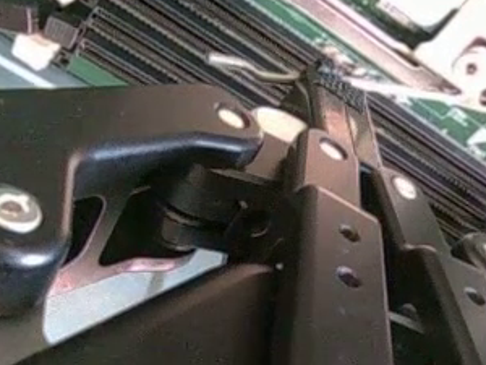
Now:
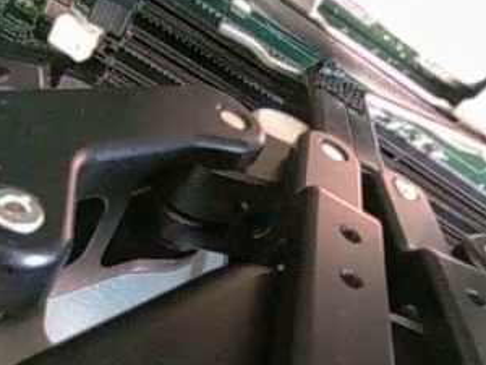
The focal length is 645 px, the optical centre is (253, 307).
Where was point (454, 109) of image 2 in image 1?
[413, 52]
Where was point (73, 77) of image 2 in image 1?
[59, 19]
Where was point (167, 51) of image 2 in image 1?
out of view
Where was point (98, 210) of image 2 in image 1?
on the gripper
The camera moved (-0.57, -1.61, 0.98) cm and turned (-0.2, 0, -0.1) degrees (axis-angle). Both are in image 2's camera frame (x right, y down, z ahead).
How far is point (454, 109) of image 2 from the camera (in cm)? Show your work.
Match in image 1: (413, 52)
Lens distortion: small
With the camera's turn undone = (413, 52) rotated by (0.2, 0, 0.1) degrees = (414, 50)
Shift in y = 50 − 109 = -59 px
Pixels from centre = 50 − 307 = -257 px
Depth = (focal length × move down − pixels from centre × move ahead) / shift = (645 × (-1.61) − (-257) × 0.98) / (-59) = (-1038.45 − (-251.86)) / (-59) = -786.59 / (-59) = 13.3 cm
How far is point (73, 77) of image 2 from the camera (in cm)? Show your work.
Match in image 1: (59, 19)
Lens distortion: small
With the camera's turn undone = (59, 19) rotated by (0.2, 0, 0.1) degrees = (59, 16)
Shift in y = 16 − 77 = -61 px
Pixels from centre = 16 − 307 = -291 px
Depth = (focal length × move down − pixels from centre × move ahead) / shift = (645 × (-1.61) − (-291) × 0.98) / (-61) = (-1038.45 − (-285.18)) / (-61) = -753.27 / (-61) = 12.3 cm
